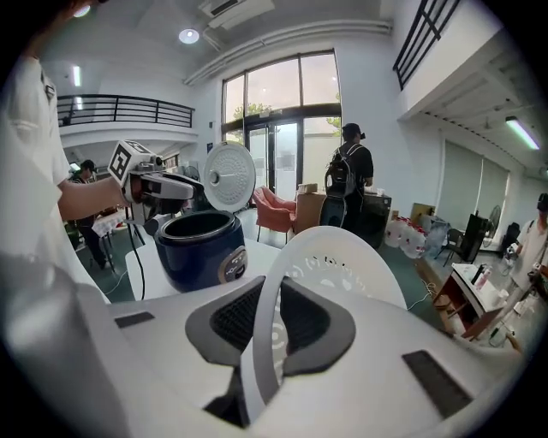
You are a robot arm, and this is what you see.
[INFO] the spot at pixel (348,133) to the spot at pixel (174,134) straight line (feet): 15.7
[INFO] depth at the spot at pixel (292,154) (feet): 10.1
[INFO] distance camera to the spot at pixel (189,109) (feet): 11.1
[INFO] the spot at pixel (174,134) camera depth (feet): 10.3
[INFO] camera-to-spot at pixel (322,156) distance (feet): 9.2
